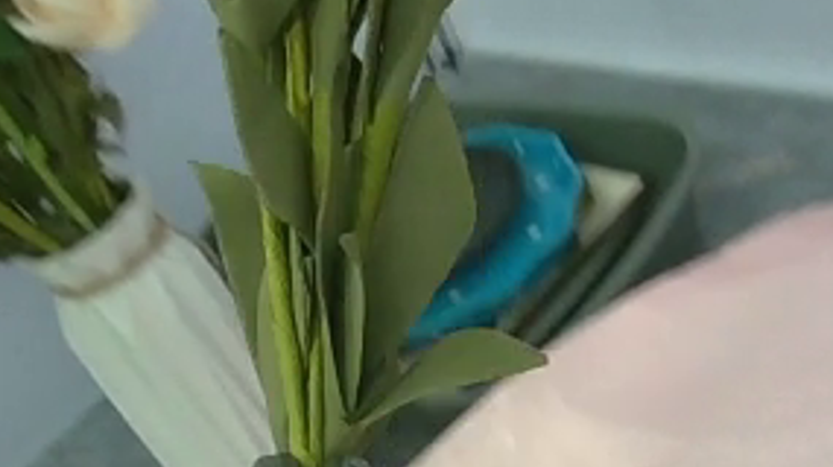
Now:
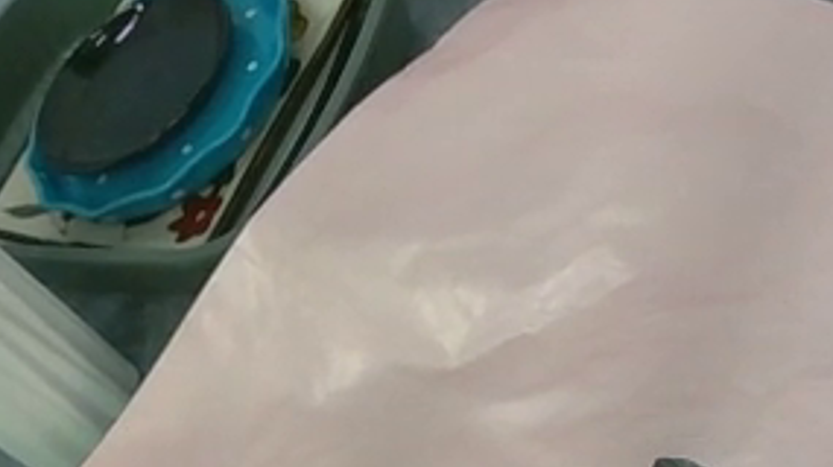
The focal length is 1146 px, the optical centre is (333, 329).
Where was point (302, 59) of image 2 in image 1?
[584, 237]
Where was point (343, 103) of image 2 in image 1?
[617, 287]
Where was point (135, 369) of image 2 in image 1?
out of view
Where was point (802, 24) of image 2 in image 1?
out of view
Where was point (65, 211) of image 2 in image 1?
hidden
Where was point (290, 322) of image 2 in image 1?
out of view
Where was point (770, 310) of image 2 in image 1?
out of view
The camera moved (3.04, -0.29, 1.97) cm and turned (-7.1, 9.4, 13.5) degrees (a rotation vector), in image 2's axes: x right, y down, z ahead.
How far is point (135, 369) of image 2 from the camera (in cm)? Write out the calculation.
In image 1: out of view, so can't triangulate
Depth by eye: about 64.7 cm
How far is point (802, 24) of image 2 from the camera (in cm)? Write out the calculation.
In image 1: out of view, so can't triangulate
Depth by eye: about 54.4 cm
